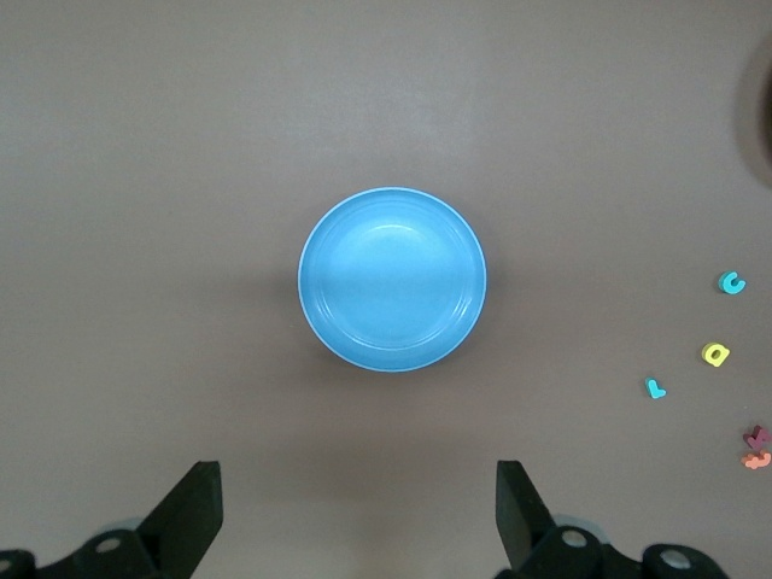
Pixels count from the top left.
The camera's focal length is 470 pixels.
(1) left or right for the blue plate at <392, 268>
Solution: Compared with the jaws, the blue plate at <392, 268> is off to the right.
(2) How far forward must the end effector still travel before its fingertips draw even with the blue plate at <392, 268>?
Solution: The blue plate at <392, 268> lies ahead of the gripper tips, along the gripper axis, by 350 millimetres.
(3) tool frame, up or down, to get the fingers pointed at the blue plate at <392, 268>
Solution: To aim directly at the blue plate at <392, 268>, the end effector must shift, in its own frame, up.
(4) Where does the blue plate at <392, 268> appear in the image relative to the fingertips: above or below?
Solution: In the image, the blue plate at <392, 268> is above the fingertips.
